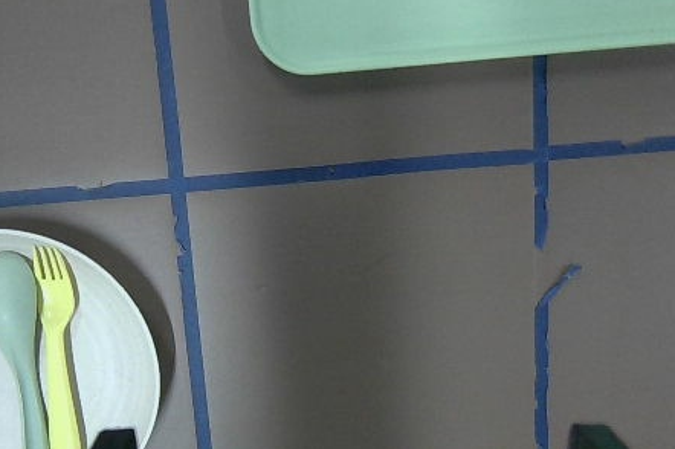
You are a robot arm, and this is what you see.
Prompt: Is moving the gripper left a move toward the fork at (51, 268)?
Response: Yes.

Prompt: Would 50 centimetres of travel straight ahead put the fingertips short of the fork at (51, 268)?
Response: No.

